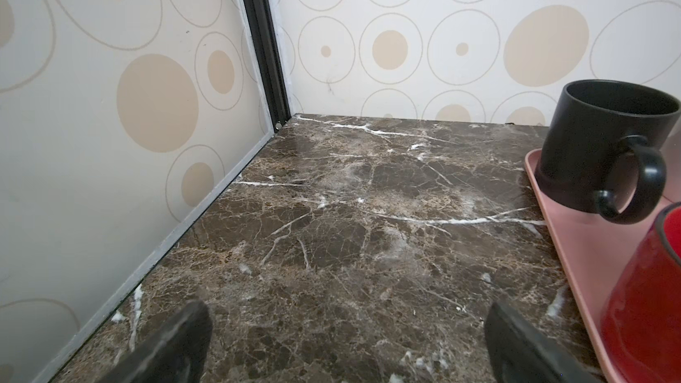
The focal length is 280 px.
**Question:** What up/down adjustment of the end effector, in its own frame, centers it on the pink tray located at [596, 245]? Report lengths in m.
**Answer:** Down by 0.080 metres

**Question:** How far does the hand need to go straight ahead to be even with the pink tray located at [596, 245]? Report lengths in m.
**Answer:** Around 0.115 metres

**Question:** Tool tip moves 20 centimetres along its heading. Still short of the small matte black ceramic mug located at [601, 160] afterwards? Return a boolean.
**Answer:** False

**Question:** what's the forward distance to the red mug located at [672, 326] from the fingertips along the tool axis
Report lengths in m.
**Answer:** Around 0.024 metres

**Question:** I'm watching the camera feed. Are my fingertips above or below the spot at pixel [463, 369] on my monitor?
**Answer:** Above

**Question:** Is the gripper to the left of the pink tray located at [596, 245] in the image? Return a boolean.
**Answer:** True

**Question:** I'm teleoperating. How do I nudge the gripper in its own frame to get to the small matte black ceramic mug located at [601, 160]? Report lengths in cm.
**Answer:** Right by 22.3 centimetres, down by 2.0 centimetres, forward by 14.8 centimetres

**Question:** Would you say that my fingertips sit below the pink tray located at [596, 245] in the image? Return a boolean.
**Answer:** True

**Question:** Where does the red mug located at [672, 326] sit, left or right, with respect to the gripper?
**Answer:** Right

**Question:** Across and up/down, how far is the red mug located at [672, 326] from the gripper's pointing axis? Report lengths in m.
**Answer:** Right by 0.164 metres, down by 0.044 metres

